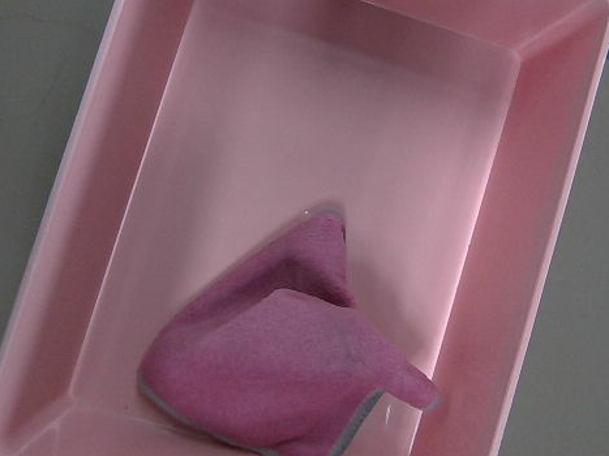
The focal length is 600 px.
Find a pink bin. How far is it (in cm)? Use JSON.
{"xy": [312, 48], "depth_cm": 40.2}
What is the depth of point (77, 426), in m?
0.355
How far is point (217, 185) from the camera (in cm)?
39.4
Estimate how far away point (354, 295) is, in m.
0.400
